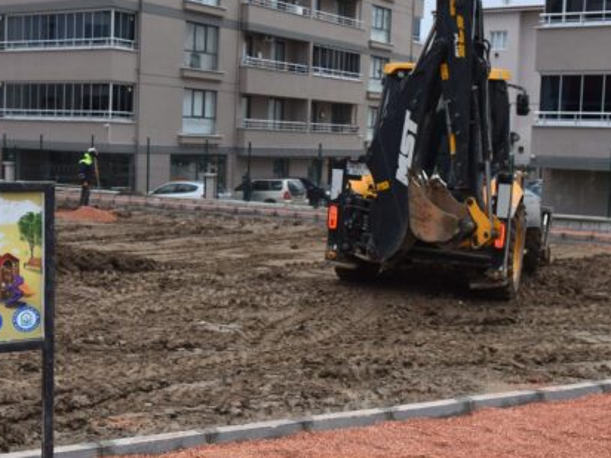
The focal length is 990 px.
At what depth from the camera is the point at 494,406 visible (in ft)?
27.5

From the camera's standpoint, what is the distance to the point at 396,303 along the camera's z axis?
14298mm

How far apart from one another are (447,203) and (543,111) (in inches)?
784

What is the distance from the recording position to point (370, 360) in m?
10.4

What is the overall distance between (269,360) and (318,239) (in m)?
13.5

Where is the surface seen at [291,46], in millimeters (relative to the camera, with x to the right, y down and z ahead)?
(-744, -9633, 52087)

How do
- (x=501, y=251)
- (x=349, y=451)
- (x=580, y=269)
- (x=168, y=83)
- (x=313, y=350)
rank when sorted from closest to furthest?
1. (x=349, y=451)
2. (x=313, y=350)
3. (x=501, y=251)
4. (x=580, y=269)
5. (x=168, y=83)

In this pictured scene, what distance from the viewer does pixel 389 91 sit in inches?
567

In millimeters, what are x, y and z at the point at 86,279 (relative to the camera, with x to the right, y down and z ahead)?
(-3431, 793, 15385)

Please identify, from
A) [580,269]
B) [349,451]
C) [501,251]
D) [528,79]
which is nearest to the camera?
[349,451]

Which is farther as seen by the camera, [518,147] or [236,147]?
[236,147]

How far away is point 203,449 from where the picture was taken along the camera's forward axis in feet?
22.8

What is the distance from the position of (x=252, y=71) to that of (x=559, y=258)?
2893 centimetres

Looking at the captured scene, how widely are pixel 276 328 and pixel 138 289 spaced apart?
3321 millimetres

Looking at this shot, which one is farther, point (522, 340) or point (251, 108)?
point (251, 108)

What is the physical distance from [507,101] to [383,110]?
7.25 feet

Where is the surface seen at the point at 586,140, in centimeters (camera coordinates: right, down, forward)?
(861, -274, 3093)

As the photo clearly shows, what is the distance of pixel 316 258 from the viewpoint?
19.9 m

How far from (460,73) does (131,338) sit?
18.0 ft

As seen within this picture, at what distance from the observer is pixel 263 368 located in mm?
9965

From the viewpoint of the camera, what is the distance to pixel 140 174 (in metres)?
42.1

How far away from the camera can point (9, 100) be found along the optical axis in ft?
145

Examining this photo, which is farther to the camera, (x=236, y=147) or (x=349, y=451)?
(x=236, y=147)
